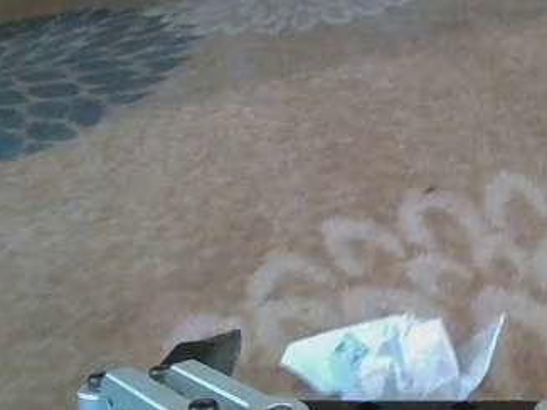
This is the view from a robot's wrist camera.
Q: What margin of depth does pixel (x=204, y=56) have over pixel (x=202, y=116) (cm)? Round it.
A: 10 cm
Q: What margin of depth does pixel (x=426, y=21) have over pixel (x=414, y=315) (cm)? Round it.
A: 29 cm
Q: What margin of depth does pixel (x=231, y=116) have over pixel (x=539, y=340) (cm)? Round it.
A: 22 cm
